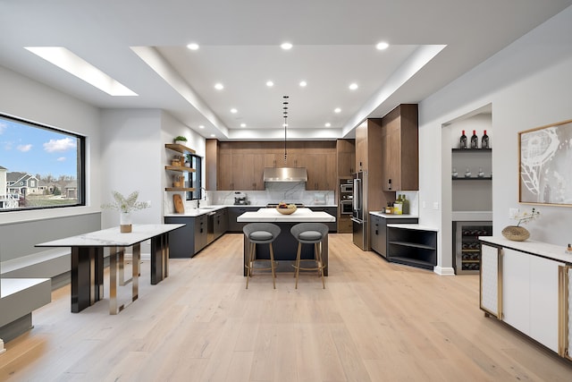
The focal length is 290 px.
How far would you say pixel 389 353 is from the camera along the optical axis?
7.59 ft

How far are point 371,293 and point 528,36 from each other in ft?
10.3

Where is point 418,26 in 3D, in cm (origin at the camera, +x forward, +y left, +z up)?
(265, -120, 148)

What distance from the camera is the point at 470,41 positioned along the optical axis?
9.61 feet

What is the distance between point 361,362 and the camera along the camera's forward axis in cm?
220

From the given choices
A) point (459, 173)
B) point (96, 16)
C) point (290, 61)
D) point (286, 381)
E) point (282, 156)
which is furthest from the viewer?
point (282, 156)

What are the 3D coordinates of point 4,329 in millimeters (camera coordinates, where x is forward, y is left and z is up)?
(2465, 2365, -1162)

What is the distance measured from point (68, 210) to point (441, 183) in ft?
18.6

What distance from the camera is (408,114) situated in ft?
16.9

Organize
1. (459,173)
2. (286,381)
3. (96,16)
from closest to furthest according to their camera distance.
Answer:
(286,381) → (96,16) → (459,173)

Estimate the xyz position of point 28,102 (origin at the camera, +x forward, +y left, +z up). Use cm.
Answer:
(376, 330, 113)

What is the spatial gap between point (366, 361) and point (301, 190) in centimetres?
705

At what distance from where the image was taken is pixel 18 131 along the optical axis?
3801 mm

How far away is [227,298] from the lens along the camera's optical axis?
352 cm

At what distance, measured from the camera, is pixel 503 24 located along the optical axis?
2629 millimetres

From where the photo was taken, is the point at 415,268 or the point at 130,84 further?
the point at 415,268

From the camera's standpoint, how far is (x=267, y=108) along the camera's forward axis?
6.41 metres

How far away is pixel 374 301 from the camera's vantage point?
343cm

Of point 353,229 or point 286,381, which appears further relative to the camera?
point 353,229

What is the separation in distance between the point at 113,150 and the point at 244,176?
156 inches

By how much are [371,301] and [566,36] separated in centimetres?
306

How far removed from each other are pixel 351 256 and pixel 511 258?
325cm

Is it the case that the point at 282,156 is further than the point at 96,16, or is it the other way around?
the point at 282,156
